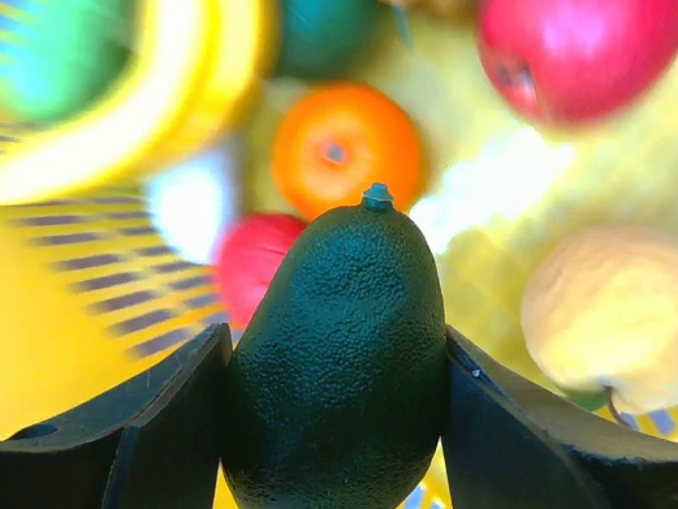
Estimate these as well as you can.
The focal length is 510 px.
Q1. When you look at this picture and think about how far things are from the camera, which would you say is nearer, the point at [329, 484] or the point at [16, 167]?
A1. The point at [329, 484].

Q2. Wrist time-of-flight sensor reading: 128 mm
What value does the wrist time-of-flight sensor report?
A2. The wrist time-of-flight sensor reports 128 mm.

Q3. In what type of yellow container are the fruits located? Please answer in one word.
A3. Basket

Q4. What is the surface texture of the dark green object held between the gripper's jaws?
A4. Bumpy and pebbled

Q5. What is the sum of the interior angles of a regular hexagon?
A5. The interior angles of a regular hexagon sum to 720 degrees.

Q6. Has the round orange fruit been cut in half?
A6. No, it is whole.

